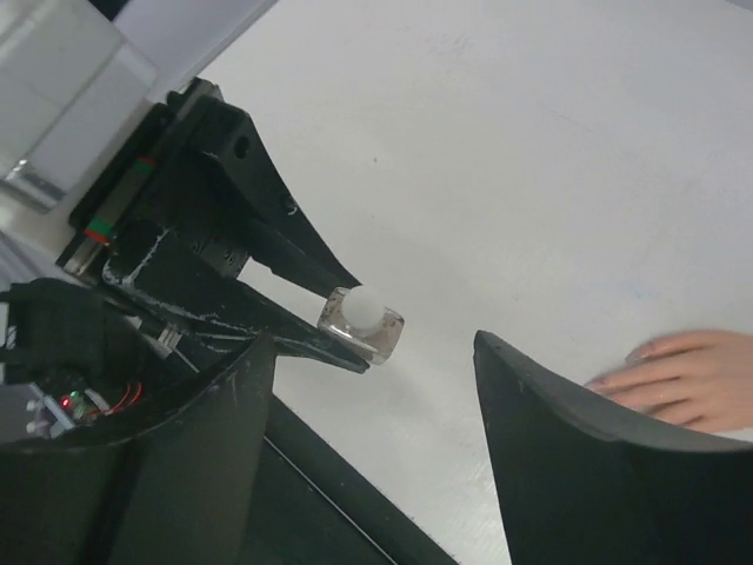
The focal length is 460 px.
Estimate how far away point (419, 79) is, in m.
0.569
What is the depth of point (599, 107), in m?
0.523
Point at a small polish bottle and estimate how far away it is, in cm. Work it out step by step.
Pixel: (357, 318)
Edges: (328, 298), (396, 343)
Size in pixels = sqrt((396 - 328)**2 + (343 - 298)**2) = 82 px
Physical size ~ 3.6 cm
Distance = focal length * physical size / size in pixels = 460 * 3.6 / 82 = 20.2 cm
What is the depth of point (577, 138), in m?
0.513
